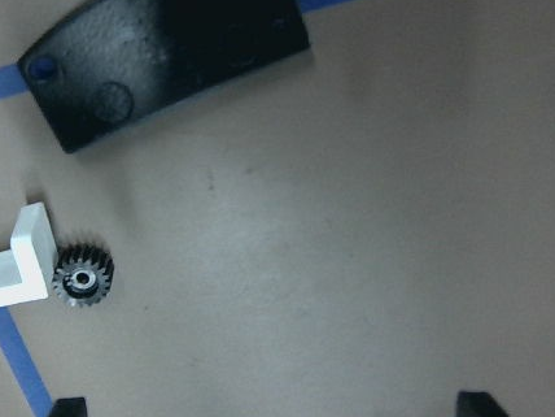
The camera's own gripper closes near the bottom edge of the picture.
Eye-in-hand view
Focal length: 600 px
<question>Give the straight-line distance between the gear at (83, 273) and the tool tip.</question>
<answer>95 millimetres from the fingertips.</answer>
